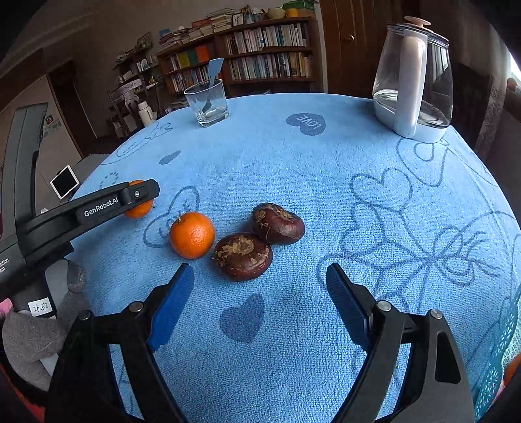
Input: Estimate how far from the lens the dark brown fruit at column 241, row 254 is. (in m) Return JSON.
Output: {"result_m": 0.135}
Input: how wide is the dark brown fruit at column 241, row 254, more than 0.021 m? Return JSON.
Output: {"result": true}
